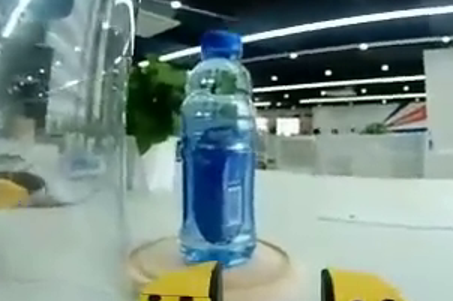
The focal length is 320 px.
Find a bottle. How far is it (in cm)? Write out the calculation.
Location: (216, 108)
Edge pixels: (180, 148), (254, 148)
Size in the image = 254 − 180 = 74 px
Real size ≈ 6.2 cm
Distance from the camera = focal length × real size / size in the image = 320 × 6.2 / 74 = 26.8 cm
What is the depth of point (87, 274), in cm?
22.2
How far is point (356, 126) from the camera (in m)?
5.056
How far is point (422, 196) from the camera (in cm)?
66.3
